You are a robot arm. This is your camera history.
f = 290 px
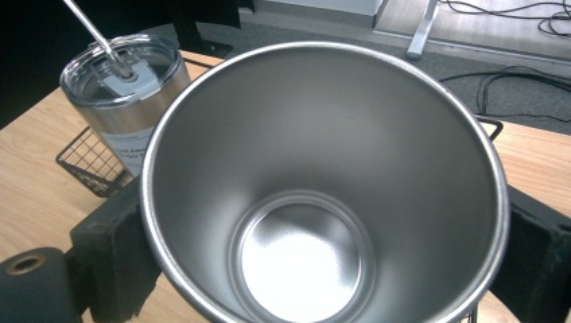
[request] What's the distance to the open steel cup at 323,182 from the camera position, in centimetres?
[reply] 11.2 cm
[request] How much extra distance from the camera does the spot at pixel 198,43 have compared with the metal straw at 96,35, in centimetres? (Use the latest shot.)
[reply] 130.2 cm
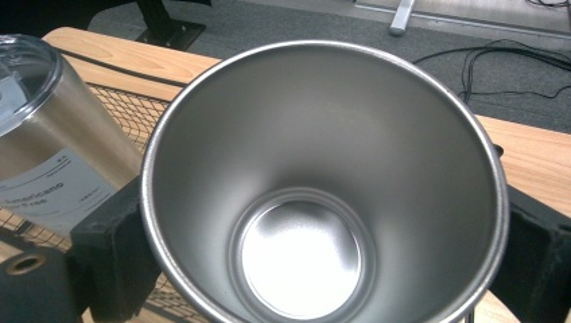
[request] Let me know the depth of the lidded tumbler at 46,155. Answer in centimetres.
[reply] 15.5 cm
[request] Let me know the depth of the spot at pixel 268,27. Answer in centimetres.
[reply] 148.6 cm
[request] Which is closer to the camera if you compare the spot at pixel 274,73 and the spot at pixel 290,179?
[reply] the spot at pixel 274,73
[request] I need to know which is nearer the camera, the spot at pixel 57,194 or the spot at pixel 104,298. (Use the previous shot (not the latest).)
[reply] the spot at pixel 104,298
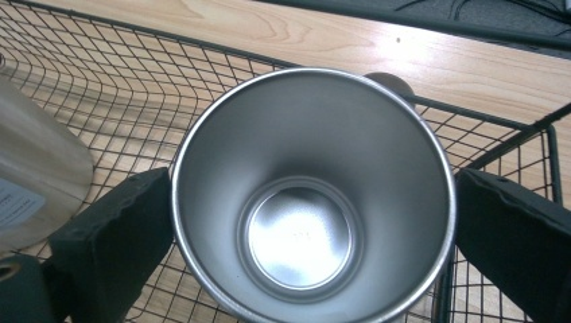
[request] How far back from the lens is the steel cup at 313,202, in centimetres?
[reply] 12.7 cm
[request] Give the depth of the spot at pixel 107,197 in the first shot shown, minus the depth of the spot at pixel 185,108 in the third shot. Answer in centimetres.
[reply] 11.7 cm
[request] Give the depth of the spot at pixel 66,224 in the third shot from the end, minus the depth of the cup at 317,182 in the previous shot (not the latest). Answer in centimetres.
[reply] 21.8 cm
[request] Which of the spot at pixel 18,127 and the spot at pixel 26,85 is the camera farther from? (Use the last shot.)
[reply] the spot at pixel 26,85
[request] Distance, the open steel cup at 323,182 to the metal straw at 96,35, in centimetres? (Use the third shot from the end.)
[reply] 20.3 cm
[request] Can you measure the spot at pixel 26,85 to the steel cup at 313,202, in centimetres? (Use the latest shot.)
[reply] 25.8 cm
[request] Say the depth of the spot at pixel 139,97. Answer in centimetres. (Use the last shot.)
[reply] 22.9 cm
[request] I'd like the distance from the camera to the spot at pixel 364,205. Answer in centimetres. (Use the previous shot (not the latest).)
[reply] 10.6 cm
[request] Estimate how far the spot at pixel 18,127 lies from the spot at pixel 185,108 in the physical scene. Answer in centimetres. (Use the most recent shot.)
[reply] 10.1 cm
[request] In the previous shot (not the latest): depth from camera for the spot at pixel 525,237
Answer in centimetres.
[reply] 6.4 cm
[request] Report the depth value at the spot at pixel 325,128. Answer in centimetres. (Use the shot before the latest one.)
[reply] 9.9 cm
